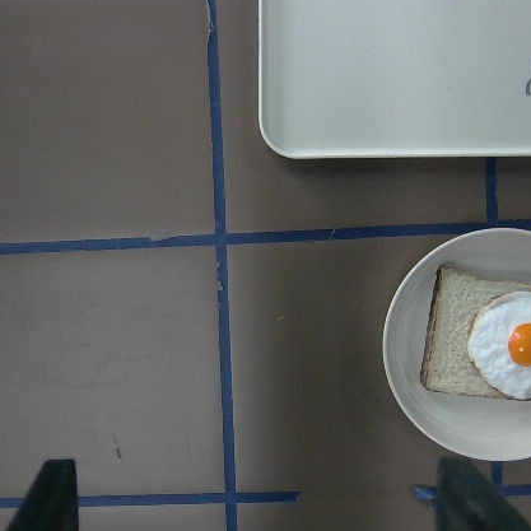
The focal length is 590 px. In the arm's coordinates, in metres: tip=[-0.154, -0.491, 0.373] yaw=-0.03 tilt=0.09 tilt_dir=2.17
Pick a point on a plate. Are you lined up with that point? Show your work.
Plate: pixel (480, 428)
Where the gripper would land: (242, 310)
Error right in the picture ~ 0.209 m
Error up in the picture ~ -0.106 m
Picture right, in the arm's axes = (cos(yaw), sin(yaw)) = (cos(-0.03), sin(-0.03)) = (1.000, -0.030)
Picture up, in the arm's axes = (-sin(yaw), cos(yaw)) = (0.030, 1.000)
Move = error right * picture right + error up * picture up = 0.209 * (1.000, -0.030) + (-0.106) * (0.030, 1.000) = (0.206, -0.112) m
Goal = tip + move = (-0.154, -0.491) + (0.206, -0.112) = (0.052, -0.603) m
Length of the move = sqrt(0.206**2 + (-0.112)**2) = 0.234 m
Lined up (within 0.02 m)? 0.234 >= 0.02, so no
